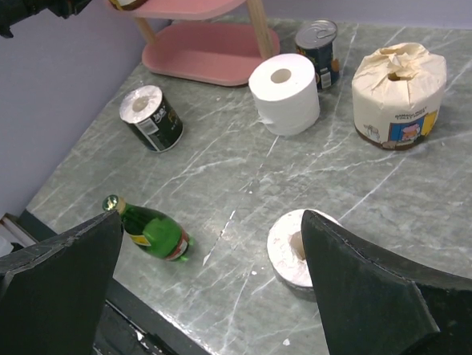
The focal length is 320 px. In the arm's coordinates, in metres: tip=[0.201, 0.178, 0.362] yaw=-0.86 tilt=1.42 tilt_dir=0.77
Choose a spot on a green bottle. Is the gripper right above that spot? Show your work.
Green bottle: pixel (154, 230)
Spot straight below the gripper: (311, 315)
Gap right in the picture: about -0.201 m
Gap up in the picture: about 0.113 m
Picture right, in the arm's axes = (cos(yaw), sin(yaw)) = (cos(-0.86), sin(-0.86)) = (0.652, -0.758)
Picture up, in the arm's axes = (-sin(yaw), cos(yaw)) = (0.758, 0.652)
Move = gap right * picture right + gap up * picture up = -0.201 * (0.652, -0.758) + 0.113 * (0.758, 0.652) = (-0.045, 0.226) m
New position = tip + move = (0.201, 0.178) + (-0.045, 0.226) = (0.156, 0.404) m
Distance to move = sqrt((-0.045)^2 + 0.226^2) = 0.230 m
Lined up (within 0.02 m)? 0.230 >= 0.02, so no
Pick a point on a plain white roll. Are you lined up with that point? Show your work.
Plain white roll: pixel (282, 83)
Spot straight below the gripper: (311, 315)
Gap right in the picture: about 0.012 m (as if seen from straight overhead; perspective puts the point's pixel left of the landing spot)
Gap up in the picture: about 0.348 m
Picture right, in the arm's axes = (cos(yaw), sin(yaw)) = (cos(-0.86), sin(-0.86)) = (0.652, -0.758)
Picture up, in the arm's axes = (-sin(yaw), cos(yaw)) = (0.758, 0.652)
Move = gap right * picture right + gap up * picture up = 0.012 * (0.652, -0.758) + 0.348 * (0.758, 0.652) = (0.272, 0.218) m
New position = tip + move = (0.201, 0.178) + (0.272, 0.218) = (0.473, 0.396) m
Distance to move = sqrt(0.272^2 + 0.218^2) = 0.349 m
Lined up (within 0.02 m)? 0.349 >= 0.02, so no
